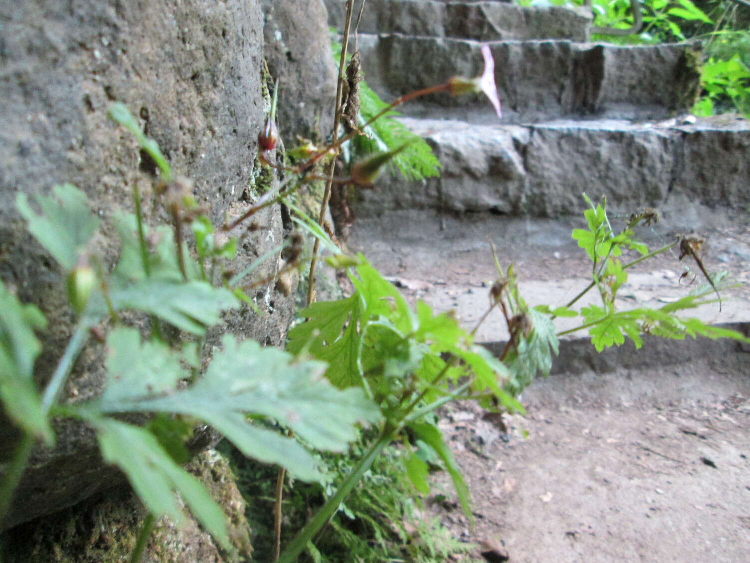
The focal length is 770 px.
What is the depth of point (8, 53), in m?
0.140
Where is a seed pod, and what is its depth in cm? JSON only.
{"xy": [80, 285], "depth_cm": 11.0}
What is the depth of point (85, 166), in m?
0.151
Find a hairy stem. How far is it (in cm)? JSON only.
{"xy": [625, 266], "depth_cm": 18.3}
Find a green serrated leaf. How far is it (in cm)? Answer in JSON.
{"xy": [262, 397], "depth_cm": 11.7}
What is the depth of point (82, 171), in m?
0.150
